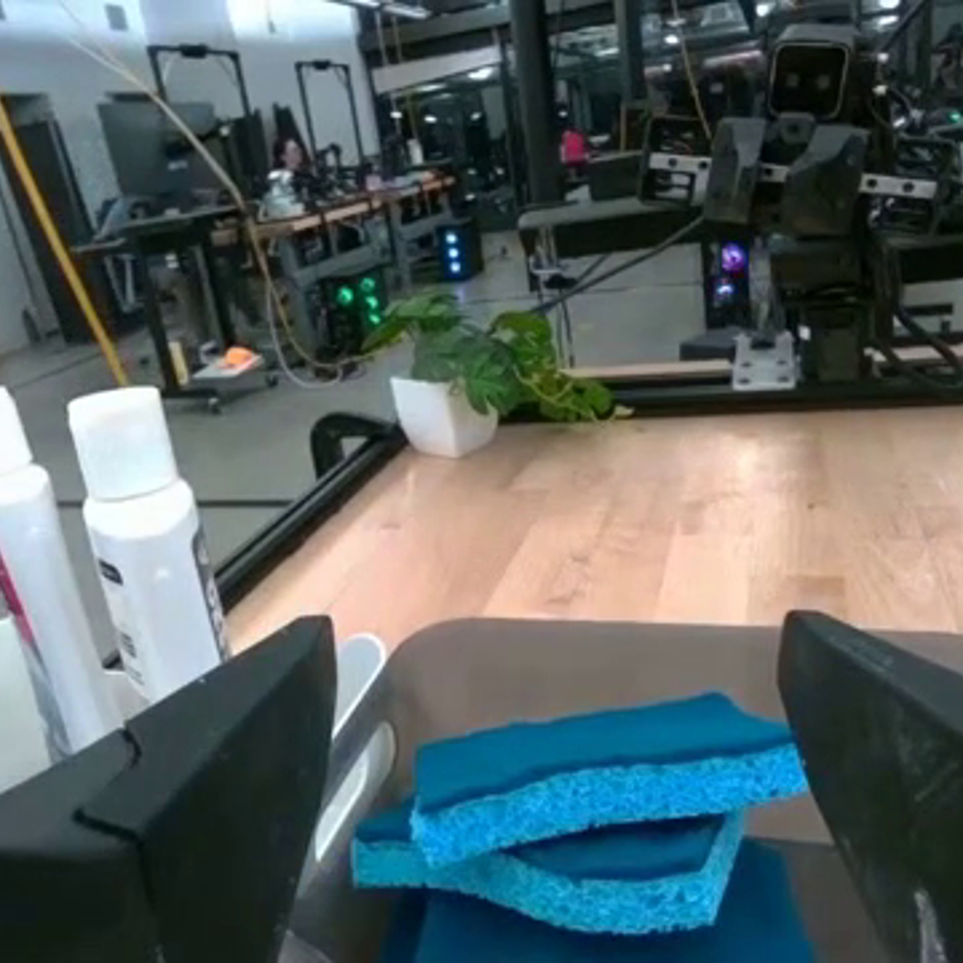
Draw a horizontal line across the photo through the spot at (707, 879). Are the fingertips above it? Yes.
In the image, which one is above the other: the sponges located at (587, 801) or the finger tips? In the image, the finger tips are above the sponges located at (587, 801).
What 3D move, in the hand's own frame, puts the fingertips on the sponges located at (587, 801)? The fingertips will meet the sponges located at (587, 801) after a gripper-frame move of 20mm right, 98mm down and 89mm forward.
